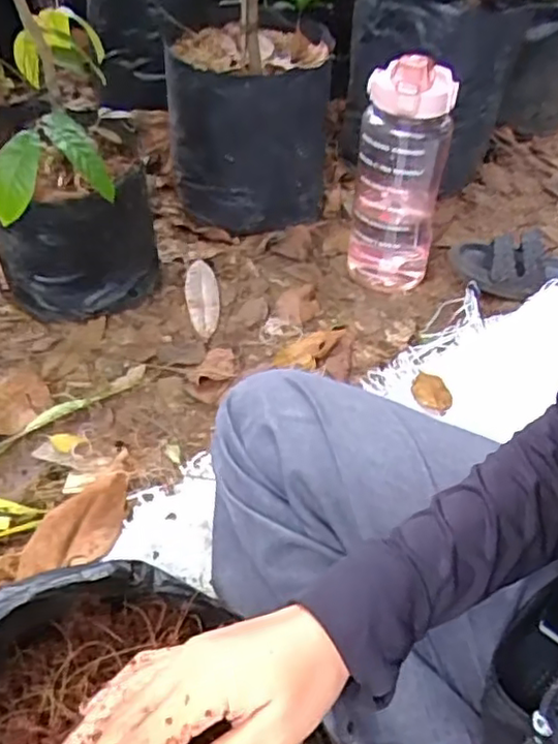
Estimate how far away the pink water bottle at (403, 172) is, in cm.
89.2
